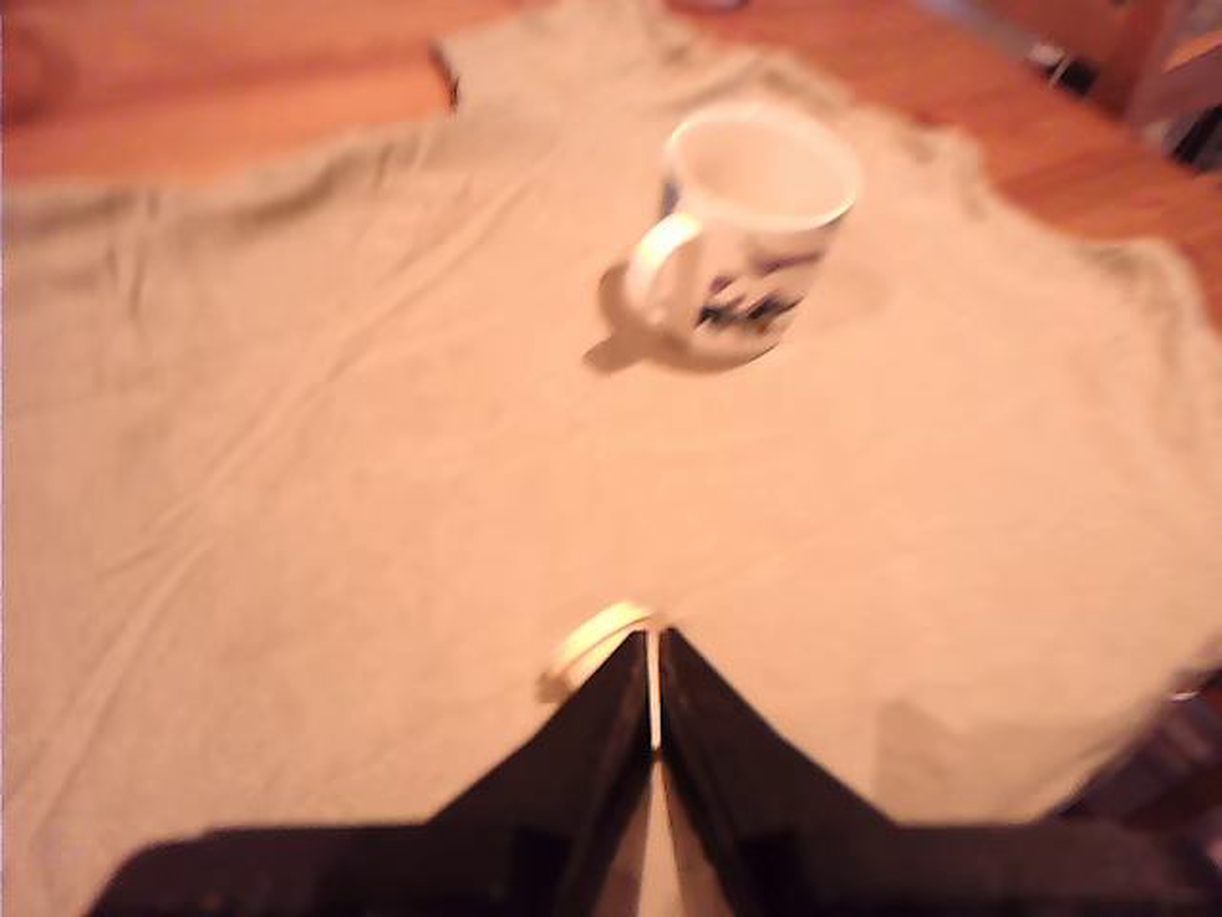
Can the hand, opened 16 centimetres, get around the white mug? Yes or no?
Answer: yes
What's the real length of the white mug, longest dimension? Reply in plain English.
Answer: Maybe 11.3 centimetres.
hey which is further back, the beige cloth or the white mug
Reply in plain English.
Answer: Probably the white mug.
